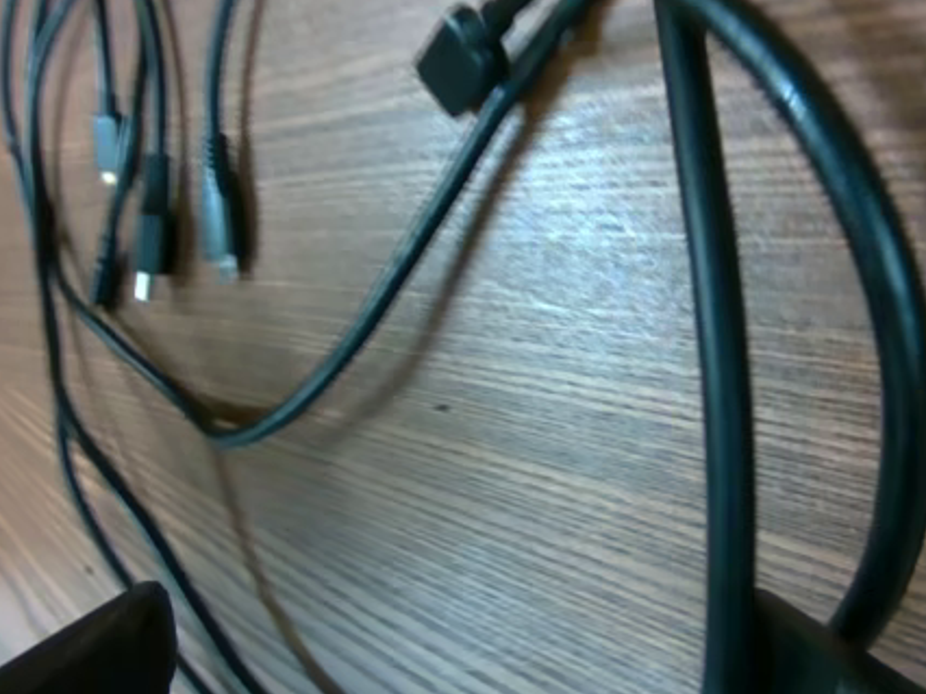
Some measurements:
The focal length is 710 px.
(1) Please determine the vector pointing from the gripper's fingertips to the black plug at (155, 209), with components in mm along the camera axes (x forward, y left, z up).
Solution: (155, 107, 89)
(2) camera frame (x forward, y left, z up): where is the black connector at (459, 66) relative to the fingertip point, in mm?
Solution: (50, -1, 95)
